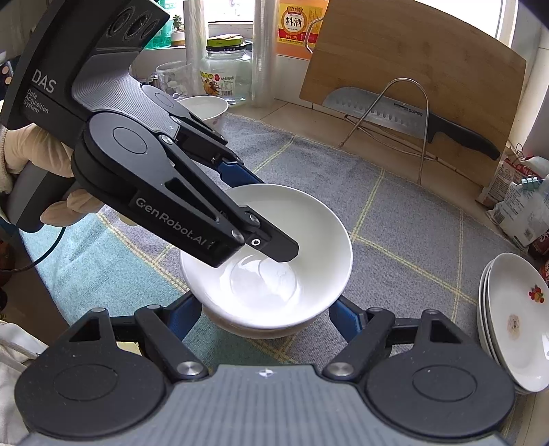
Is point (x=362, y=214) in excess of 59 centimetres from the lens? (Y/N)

N

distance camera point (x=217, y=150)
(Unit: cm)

17.6 centimetres

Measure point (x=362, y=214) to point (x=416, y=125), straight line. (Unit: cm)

17.6 centimetres

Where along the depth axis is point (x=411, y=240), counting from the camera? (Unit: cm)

28.0 centimetres

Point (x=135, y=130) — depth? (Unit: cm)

9.5 centimetres

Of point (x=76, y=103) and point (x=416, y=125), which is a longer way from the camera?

point (x=416, y=125)

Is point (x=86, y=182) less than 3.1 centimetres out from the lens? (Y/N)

N

